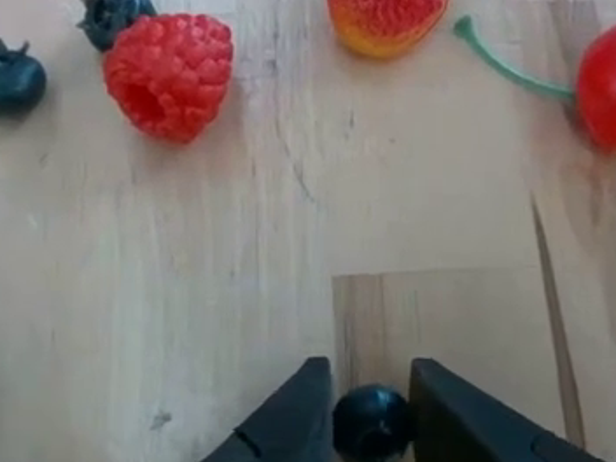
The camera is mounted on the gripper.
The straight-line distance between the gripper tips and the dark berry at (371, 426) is 1 cm.
